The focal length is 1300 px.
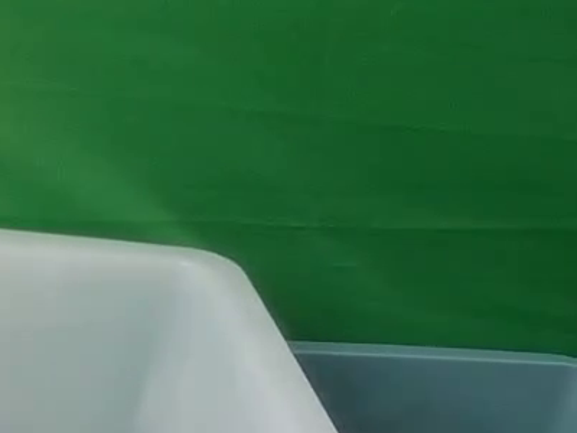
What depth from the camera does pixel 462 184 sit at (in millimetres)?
678

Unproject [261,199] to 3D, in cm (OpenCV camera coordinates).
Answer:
(-1.3, -0.8, 65.1)

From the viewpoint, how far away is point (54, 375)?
0.605 metres

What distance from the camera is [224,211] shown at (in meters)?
0.648

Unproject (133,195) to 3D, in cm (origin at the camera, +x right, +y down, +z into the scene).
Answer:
(-7.2, -1.0, 63.3)

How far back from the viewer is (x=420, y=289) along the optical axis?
0.696 meters

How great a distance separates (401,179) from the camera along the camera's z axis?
2.191 feet

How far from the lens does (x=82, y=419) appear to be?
616 mm

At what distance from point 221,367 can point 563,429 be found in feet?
0.862

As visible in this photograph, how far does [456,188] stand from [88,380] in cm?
20.9

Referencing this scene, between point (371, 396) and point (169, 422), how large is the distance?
0.134 meters

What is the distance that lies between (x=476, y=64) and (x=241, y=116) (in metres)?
0.123

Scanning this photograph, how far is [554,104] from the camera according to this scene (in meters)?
0.675

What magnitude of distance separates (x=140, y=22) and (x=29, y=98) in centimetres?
6.0

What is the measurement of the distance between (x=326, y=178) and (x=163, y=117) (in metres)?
0.088

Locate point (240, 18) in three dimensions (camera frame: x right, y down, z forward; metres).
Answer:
(-0.022, -0.092, 0.613)

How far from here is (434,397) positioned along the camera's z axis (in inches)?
27.58

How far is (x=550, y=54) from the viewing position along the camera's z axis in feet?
2.175
